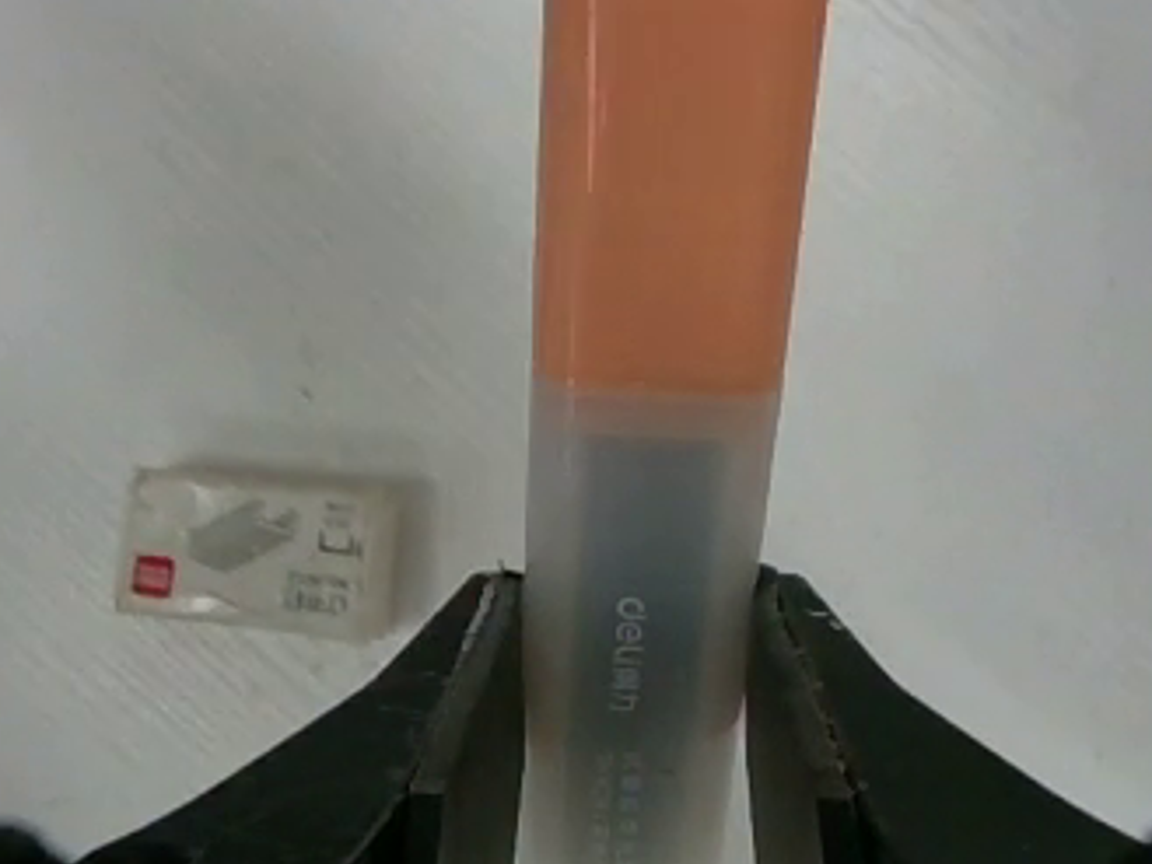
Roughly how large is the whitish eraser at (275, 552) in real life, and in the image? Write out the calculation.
Actual size ≈ 5.7 cm
Edges: (125, 540), (394, 563)
Apparent size = sqrt((394 - 125)^2 + (563 - 540)^2) = 270 px
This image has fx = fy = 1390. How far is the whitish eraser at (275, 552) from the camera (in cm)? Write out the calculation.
Depth = focal length * actual size / apparent size = 1390 * 5.7 / 270 = 29.3 cm
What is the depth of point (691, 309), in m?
0.12
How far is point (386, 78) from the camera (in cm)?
29.3
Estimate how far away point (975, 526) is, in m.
0.28
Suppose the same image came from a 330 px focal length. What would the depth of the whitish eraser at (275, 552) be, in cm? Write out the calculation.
Depth = focal length * actual size / apparent size = 330 * 5.7 / 270 = 7.0 cm
